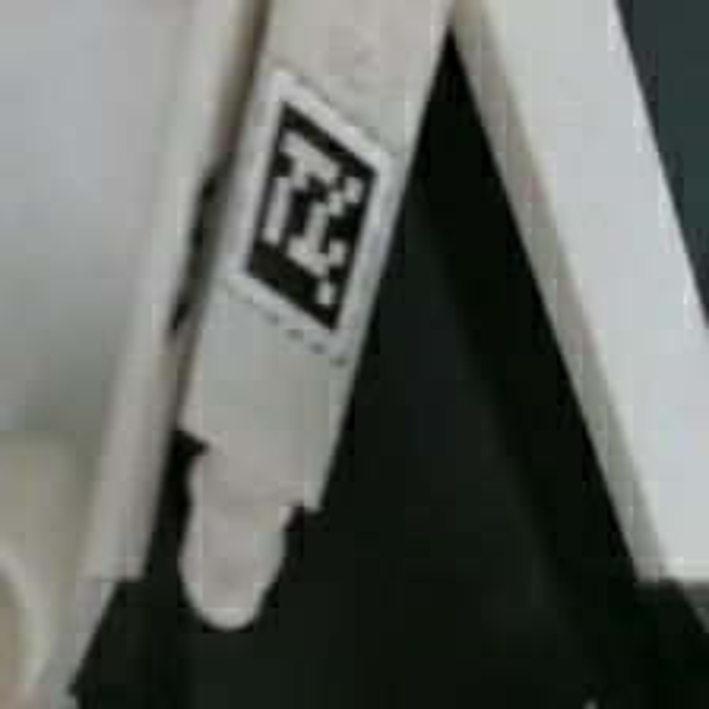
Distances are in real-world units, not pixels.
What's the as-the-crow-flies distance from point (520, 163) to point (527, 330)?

3.4 cm

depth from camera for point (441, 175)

12.5 cm

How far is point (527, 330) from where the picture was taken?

13.4 cm

